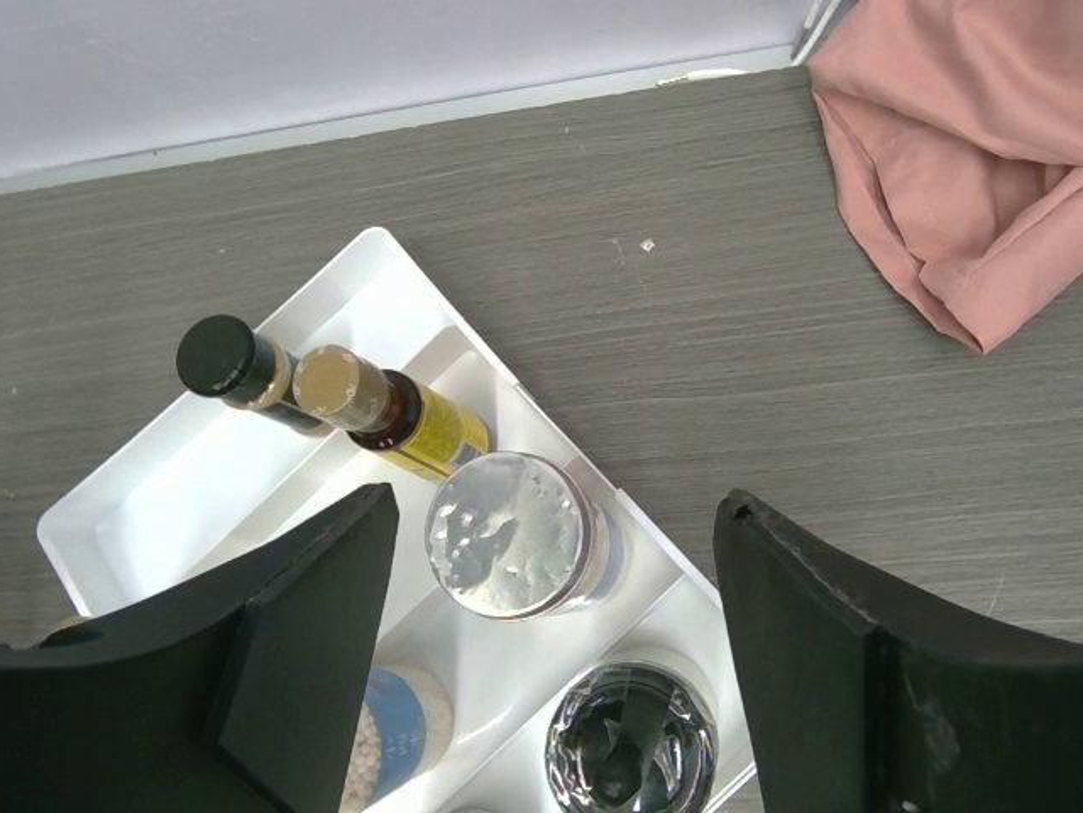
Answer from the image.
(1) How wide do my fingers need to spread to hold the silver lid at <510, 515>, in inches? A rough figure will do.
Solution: 2
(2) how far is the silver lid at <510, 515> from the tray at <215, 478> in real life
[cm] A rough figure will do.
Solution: 28
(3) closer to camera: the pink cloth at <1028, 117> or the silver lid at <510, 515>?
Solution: silver lid
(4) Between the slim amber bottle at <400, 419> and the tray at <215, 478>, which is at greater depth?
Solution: tray
